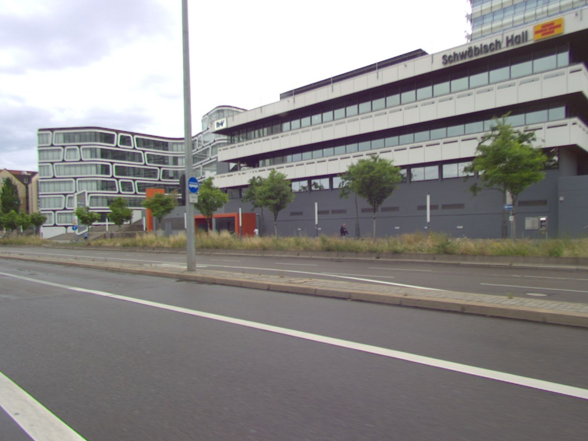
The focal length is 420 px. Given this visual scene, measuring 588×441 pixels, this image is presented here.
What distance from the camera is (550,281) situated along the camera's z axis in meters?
13.1

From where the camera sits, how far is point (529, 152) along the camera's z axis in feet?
64.4

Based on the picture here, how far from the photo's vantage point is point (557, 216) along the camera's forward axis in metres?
34.7

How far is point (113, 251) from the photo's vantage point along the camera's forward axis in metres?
45.8

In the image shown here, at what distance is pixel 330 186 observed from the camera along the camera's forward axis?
2044 inches

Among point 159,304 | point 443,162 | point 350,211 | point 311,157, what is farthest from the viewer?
point 311,157

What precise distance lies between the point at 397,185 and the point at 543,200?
716 inches

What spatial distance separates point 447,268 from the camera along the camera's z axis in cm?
1897

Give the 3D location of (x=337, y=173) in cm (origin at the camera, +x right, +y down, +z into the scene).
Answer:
(517, -540, 4922)

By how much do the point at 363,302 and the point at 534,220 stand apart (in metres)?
33.4

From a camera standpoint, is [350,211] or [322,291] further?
[350,211]

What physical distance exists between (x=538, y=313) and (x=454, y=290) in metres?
4.55

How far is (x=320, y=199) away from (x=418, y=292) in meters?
42.2

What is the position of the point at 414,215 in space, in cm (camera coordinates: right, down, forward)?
(1289, -50, 4401)

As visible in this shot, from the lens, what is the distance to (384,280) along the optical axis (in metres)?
14.7

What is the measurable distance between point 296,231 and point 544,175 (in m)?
38.1

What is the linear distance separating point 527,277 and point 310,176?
3904 centimetres

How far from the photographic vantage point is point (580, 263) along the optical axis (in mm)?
15986

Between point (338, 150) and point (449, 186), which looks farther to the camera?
point (338, 150)

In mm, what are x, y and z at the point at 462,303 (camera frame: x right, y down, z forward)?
(3259, 1561, 7884)

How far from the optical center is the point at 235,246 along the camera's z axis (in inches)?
1387

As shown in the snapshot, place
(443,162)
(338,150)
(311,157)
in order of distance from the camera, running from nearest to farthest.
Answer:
(443,162) → (338,150) → (311,157)

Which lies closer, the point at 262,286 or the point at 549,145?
the point at 262,286
